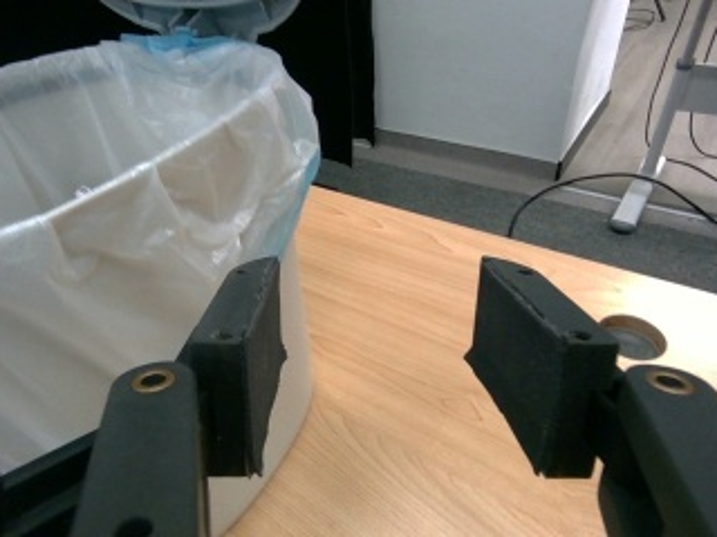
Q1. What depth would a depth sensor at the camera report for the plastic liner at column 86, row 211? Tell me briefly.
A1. Close to 14.2 cm.

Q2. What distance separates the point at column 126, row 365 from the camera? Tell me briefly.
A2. Close to 17.9 cm.

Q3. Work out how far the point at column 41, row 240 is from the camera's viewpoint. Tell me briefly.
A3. 13.6 cm.

